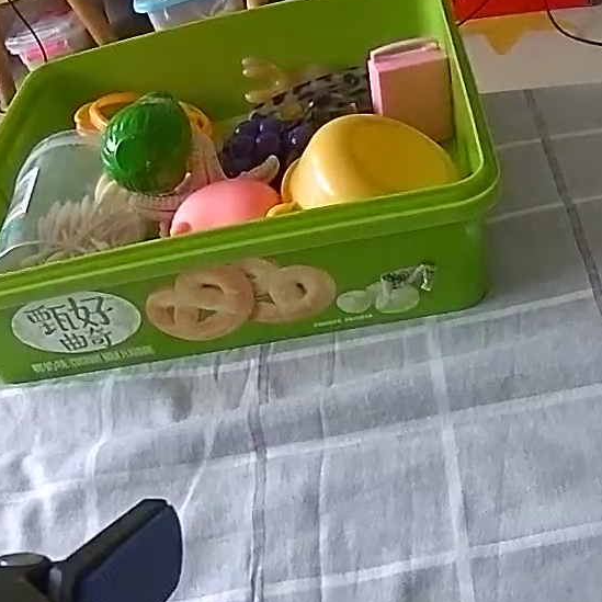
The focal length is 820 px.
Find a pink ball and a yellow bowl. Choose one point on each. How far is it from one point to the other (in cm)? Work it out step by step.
Pink ball: pixel (225, 209), depth ~ 31.8 cm
Yellow bowl: pixel (373, 160), depth ~ 31.6 cm
Gap across the image ~ 6.2 cm
Depth gap = 31.8 - 31.6 = 0.2 cm
Distance = sqrt(gap across the image**2 + depth gap**2) = sqrt(6.2**2 + 0.2**2) = 6.2 cm
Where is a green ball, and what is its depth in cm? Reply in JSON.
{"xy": [146, 144], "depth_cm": 32.1}
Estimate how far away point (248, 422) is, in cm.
31.1
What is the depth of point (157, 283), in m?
0.310
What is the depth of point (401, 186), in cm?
31.3
